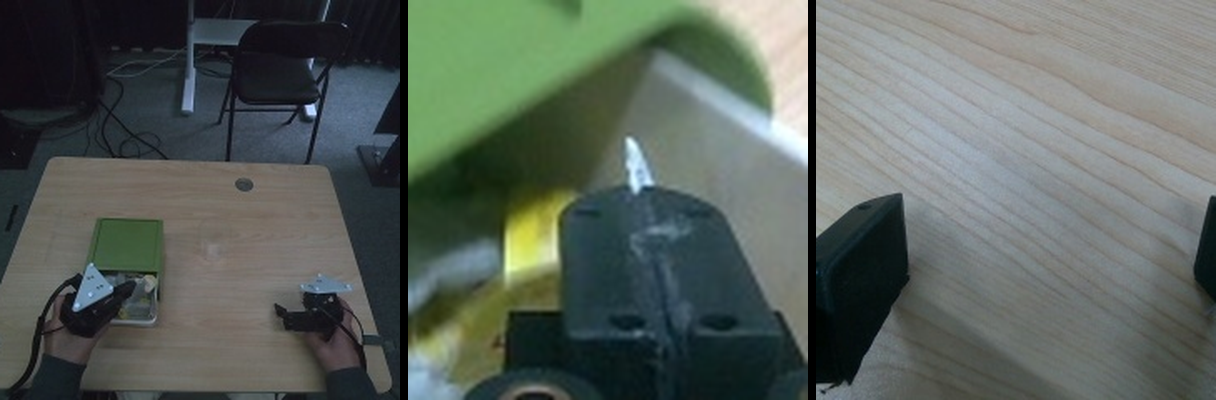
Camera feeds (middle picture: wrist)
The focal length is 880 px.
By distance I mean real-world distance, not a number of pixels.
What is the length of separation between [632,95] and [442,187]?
0.062m

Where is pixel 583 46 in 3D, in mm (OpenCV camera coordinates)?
(-4, -23, 133)

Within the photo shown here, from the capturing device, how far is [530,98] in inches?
4.97

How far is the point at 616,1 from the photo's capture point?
0.460 feet

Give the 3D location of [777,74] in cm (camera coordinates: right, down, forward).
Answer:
(6.2, -4.6, 32.8)

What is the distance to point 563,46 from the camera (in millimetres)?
133

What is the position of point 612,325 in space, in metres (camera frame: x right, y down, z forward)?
(0.000, 0.012, 0.083)

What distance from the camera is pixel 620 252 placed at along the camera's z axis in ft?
0.319

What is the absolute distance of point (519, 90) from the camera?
0.127 meters

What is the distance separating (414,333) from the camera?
0.168 meters

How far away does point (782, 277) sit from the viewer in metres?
0.149

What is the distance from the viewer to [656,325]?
83 millimetres

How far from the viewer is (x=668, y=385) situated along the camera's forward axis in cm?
8.1

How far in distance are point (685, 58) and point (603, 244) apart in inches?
2.23
